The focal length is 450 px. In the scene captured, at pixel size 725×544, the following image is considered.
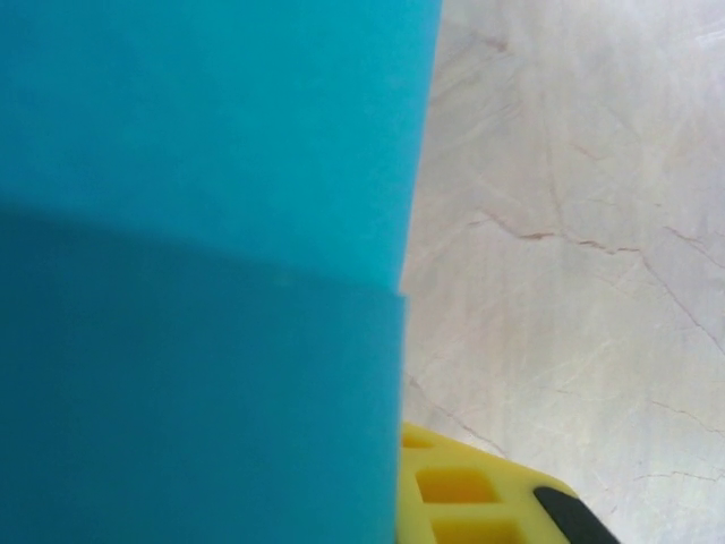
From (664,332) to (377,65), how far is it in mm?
138

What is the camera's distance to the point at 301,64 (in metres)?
0.100

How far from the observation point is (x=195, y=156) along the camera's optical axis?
0.090m

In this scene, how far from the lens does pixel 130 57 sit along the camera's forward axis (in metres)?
0.086

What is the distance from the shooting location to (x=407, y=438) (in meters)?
0.079

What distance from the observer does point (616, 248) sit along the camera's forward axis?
146 mm

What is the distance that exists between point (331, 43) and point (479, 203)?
0.185 ft

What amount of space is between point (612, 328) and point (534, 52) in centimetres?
9.1

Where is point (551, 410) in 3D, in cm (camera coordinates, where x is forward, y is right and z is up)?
(14.1, 6.2, -4.4)

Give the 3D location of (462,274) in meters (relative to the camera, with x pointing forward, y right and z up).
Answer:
(0.123, 0.029, 0.000)

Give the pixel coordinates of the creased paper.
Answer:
(205, 285)

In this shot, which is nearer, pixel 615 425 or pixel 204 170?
pixel 204 170

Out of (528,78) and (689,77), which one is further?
(689,77)

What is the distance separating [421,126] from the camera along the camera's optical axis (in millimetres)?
114

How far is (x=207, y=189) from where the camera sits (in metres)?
0.091

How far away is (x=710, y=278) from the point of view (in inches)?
6.58

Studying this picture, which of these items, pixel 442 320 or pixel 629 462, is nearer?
pixel 442 320
